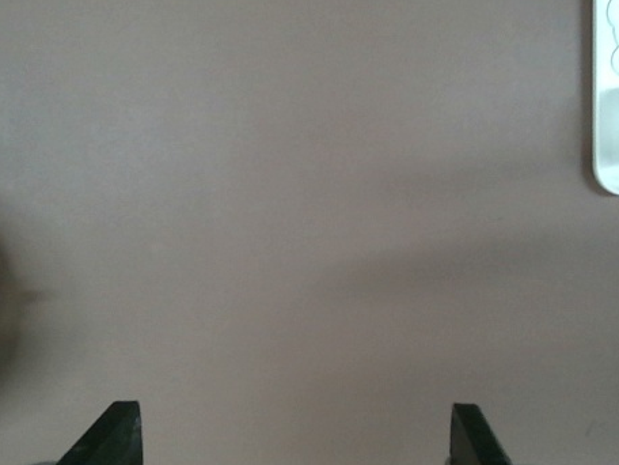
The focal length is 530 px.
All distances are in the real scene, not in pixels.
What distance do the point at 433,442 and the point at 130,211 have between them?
0.391 meters

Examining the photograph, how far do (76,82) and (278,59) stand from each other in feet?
0.611

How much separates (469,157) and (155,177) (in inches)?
11.95

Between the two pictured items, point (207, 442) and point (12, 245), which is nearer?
point (12, 245)

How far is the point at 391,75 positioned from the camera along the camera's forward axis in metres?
0.498

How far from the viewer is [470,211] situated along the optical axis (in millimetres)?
520

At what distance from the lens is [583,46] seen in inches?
19.78

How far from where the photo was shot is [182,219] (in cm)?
50.9

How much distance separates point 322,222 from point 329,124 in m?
0.094

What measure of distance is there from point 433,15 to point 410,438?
42.7cm

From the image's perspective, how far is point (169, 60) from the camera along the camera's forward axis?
1.601ft

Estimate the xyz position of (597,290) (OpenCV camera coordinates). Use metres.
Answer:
(0.303, 0.061, 0.538)

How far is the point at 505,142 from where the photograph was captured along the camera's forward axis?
1.680ft

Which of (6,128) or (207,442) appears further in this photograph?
(207,442)

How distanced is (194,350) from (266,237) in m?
0.134

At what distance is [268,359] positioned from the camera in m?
0.533

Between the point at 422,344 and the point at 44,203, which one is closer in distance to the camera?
the point at 44,203

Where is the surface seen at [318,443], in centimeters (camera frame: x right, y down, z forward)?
(0.9, 22.0, 54.7)

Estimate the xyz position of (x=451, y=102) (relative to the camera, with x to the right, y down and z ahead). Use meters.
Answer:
(0.138, -0.126, 0.504)

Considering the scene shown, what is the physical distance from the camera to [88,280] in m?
0.514

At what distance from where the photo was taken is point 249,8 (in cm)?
48.4
